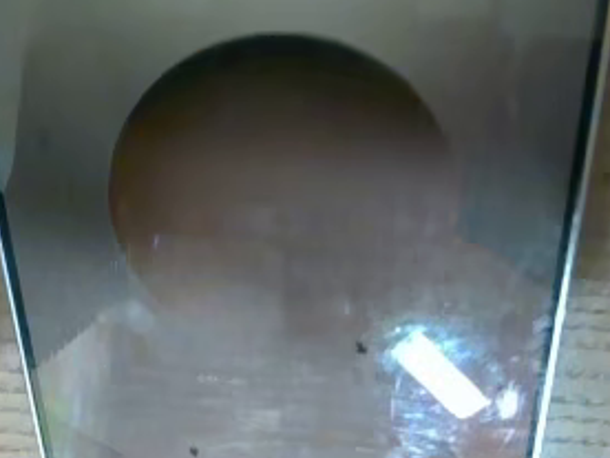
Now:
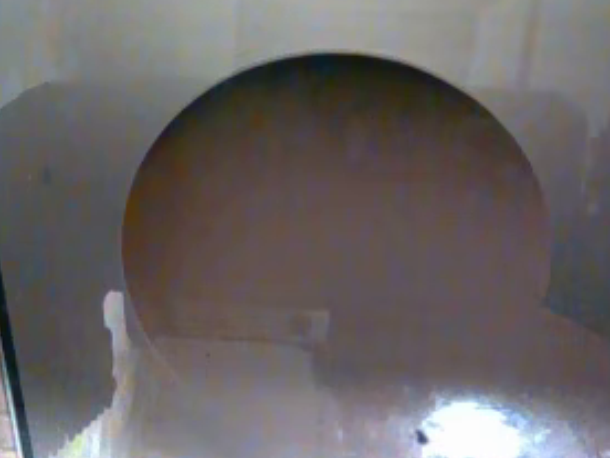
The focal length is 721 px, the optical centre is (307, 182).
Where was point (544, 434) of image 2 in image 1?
[460, 343]
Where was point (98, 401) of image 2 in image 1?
[86, 317]
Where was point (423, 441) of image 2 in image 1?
[362, 351]
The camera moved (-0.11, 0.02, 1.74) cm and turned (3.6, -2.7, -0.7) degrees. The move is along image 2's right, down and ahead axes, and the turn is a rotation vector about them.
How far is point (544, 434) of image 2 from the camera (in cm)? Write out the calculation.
Match in image 1: (460, 343)
Lens distortion: small
Without the rotation = (460, 343) rotated by (-3.6, 2.7, 0.7) degrees = (496, 396)
Disparity in x = 496 − 544 = -48 px
Pixels from centre = 496 − 307 = 189 px
Depth = (focal length × move right − pixels from centre × move ahead) / disparity = (721 × (-0.11) − 189 × 1.74) / (-48) = (-79.31 − 328.86) / (-48) = -408.17 / (-48) = 8.5 cm
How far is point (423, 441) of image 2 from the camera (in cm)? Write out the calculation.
Match in image 1: (362, 351)
Lens distortion: small
Without the rotation = (362, 351) rotated by (-3.6, 2.7, 0.7) degrees = (395, 401)
Disparity in y = 401 − 441 = -40 px
Pixels from centre = 401 − 182 = 219 px
Depth = (focal length × move down − pixels from centre × move ahead) / disparity = (721 × 0.02 − 219 × 1.74) / (-40) = (14.42 − 381.06) / (-40) = -366.64 / (-40) = 9.2 cm
